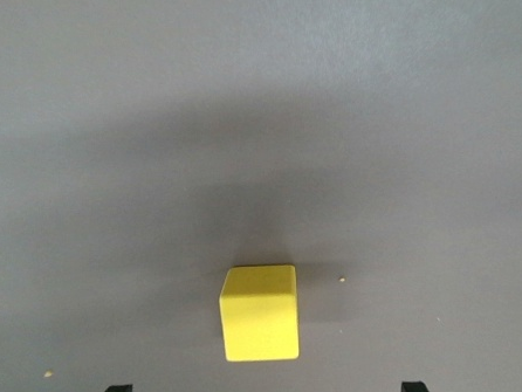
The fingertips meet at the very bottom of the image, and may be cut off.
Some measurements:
In the end effector's own frame, reaching the small yellow block takes a move of 1 centimeter to the left, 0 centimeters up and 13 centimeters forward.
